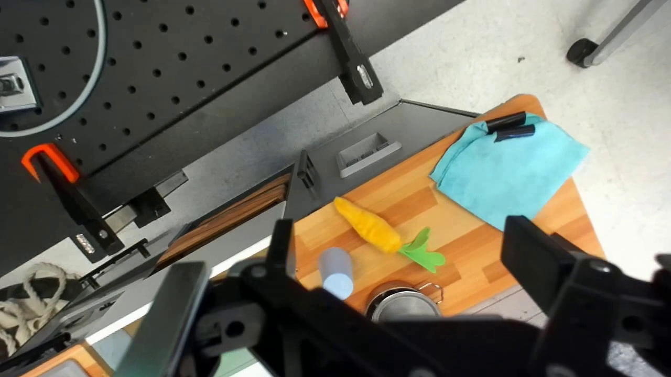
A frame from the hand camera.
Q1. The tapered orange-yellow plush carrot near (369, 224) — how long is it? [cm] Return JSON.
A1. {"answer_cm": 10.8}

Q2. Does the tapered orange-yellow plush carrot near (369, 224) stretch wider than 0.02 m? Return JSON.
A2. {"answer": true}

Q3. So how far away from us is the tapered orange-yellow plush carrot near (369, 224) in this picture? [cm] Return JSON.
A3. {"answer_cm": 50.5}

